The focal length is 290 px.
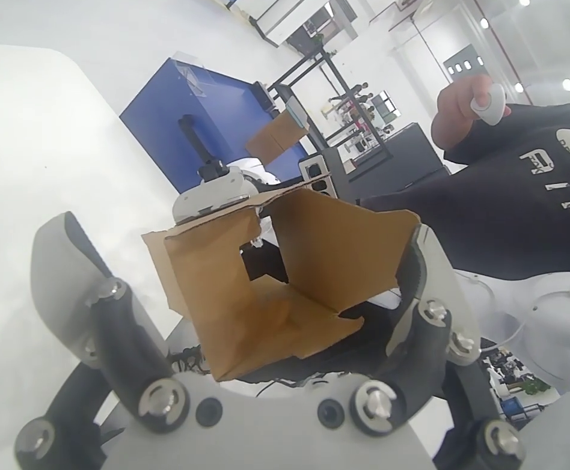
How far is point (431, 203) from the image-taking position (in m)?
0.647

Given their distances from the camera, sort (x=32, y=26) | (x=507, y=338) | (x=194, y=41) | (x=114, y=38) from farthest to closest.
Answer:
(x=194, y=41), (x=114, y=38), (x=32, y=26), (x=507, y=338)

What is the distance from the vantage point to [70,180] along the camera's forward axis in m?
0.457

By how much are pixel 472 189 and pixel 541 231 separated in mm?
143

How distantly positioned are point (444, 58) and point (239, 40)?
16.423ft

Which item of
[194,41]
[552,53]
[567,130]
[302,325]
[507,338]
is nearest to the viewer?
[302,325]

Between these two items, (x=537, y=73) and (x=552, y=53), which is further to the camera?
(x=537, y=73)

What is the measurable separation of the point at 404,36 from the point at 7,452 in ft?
28.064

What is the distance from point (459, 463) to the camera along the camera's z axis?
0.226 feet

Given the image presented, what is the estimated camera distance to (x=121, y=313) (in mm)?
75

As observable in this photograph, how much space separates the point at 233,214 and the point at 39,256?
96mm

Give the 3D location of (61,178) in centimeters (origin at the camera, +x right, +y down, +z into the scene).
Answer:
(-37.1, -9.3, 44.4)

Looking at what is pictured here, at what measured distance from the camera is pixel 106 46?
173.5cm

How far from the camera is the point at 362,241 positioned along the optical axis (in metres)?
0.152

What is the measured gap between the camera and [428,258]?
11.3cm

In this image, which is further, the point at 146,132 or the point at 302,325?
the point at 146,132

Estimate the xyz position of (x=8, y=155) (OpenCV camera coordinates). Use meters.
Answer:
(-0.417, -0.117, 0.389)

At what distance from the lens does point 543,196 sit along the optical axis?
0.542 metres

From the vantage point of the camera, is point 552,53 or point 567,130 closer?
point 567,130

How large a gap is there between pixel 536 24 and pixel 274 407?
311.54 inches

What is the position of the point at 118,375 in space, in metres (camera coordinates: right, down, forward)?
(-0.038, 0.032, 0.065)

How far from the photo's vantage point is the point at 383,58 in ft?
21.929
